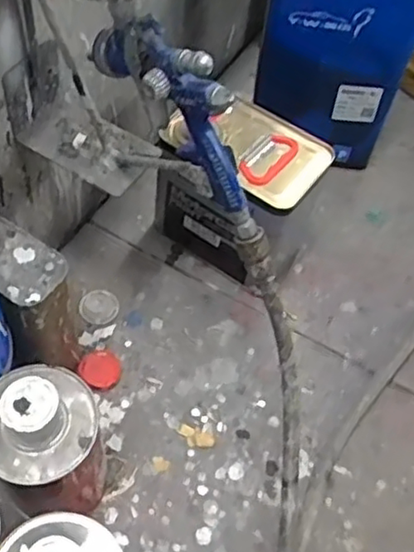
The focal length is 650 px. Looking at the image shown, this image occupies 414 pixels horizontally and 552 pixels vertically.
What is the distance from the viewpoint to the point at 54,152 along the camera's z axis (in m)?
0.61

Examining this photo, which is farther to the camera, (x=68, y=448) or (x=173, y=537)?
(x=173, y=537)

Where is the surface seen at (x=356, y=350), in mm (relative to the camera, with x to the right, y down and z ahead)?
(168, 86, 759)

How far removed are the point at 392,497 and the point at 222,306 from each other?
269mm

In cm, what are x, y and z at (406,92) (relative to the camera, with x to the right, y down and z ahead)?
(30.1, -27.9, 103.3)

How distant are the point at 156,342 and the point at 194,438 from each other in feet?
0.39

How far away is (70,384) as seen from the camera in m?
0.55

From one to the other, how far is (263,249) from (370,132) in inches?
15.45

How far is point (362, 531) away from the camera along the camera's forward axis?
2.092ft

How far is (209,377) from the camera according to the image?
0.71 m

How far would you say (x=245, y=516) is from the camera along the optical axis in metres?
0.63

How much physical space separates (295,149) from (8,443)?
416mm

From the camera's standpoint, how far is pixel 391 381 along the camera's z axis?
2.386ft

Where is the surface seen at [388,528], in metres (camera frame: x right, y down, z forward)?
(0.176, 0.248, 0.647)

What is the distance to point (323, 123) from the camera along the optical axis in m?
0.86

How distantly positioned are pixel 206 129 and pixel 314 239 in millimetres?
364

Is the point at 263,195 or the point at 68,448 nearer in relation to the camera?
the point at 68,448

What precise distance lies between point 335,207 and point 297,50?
0.21m

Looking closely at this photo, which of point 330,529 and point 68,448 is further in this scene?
point 330,529

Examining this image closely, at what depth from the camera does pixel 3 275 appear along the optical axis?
1.823 ft

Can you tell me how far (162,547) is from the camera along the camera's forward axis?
608 millimetres
